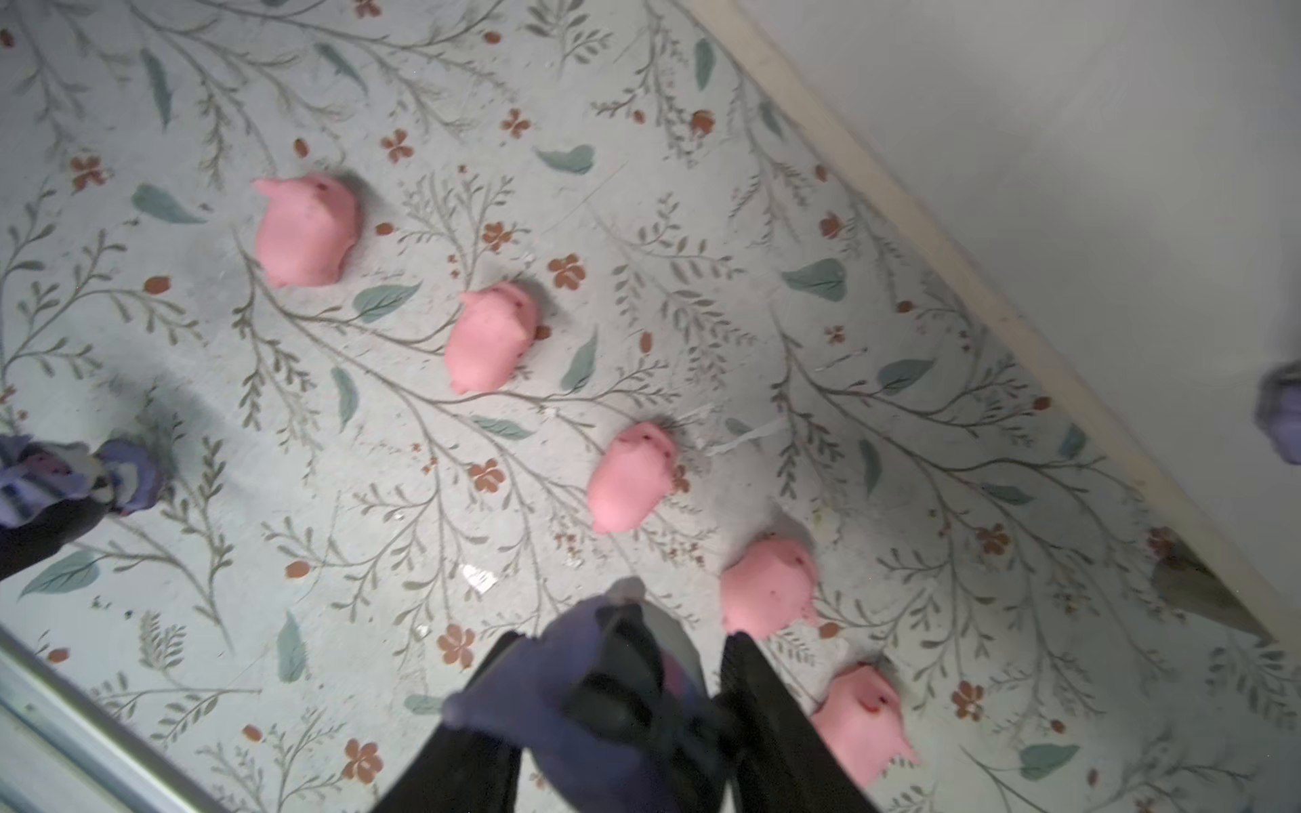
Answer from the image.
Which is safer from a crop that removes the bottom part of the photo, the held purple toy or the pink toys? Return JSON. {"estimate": "the pink toys"}
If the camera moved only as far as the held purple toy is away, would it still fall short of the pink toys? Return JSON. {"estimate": "yes"}
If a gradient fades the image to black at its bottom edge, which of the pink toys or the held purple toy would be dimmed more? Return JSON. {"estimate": "the held purple toy"}
